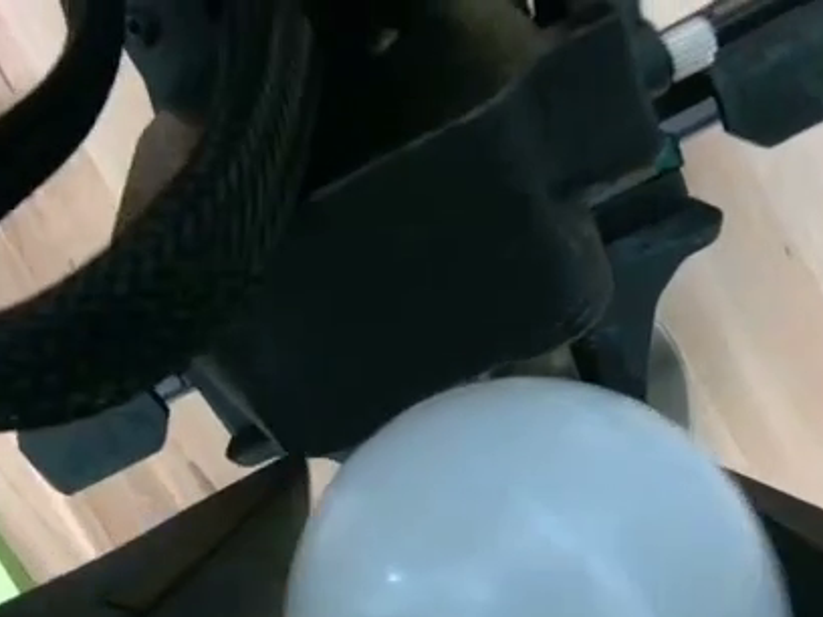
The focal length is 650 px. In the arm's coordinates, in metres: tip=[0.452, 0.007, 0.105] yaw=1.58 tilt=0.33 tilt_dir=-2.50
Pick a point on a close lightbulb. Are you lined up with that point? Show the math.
Close lightbulb: pixel (535, 555)
Where the gripper would land: (501, 478)
Error right in the picture ≈ 0.007 m
Error up in the picture ≈ 0.002 m
Picture right, in the arm's axes = (cos(yaw), sin(yaw)) = (cos(1.58), sin(1.58)) = (-0.009, 1.000)
Picture up, in the arm's axes = (-sin(yaw), cos(yaw)) = (-1.000, -0.009)
Move = error right × picture right + error up × picture up = 0.007 × (-0.009, 1.000) + 0.002 × (-1.000, -0.009) = (-0.002, 0.007) m
New position = tip + move = (0.452, 0.007) + (-0.002, 0.007) = (0.450, 0.014) m
Distance to move = √((-0.002)² + 0.007²) = 0.007 m
Lined up (within 0.02 m)? 0.007 < 0.02, so yes
